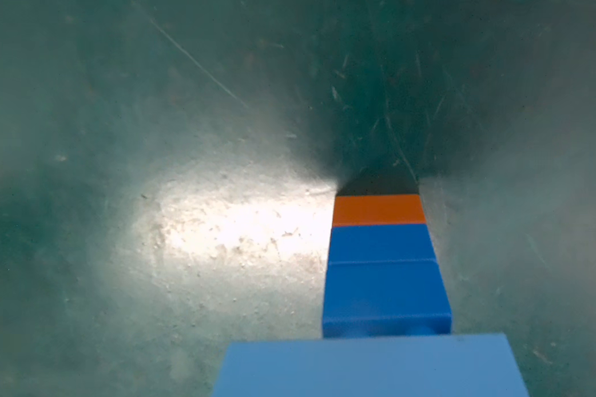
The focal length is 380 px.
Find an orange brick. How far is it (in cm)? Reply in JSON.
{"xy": [386, 209], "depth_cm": 13.5}
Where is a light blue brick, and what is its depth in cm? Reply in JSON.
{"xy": [371, 390], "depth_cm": 7.4}
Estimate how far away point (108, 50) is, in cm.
12.6
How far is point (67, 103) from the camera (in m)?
0.133
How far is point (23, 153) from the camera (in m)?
0.140
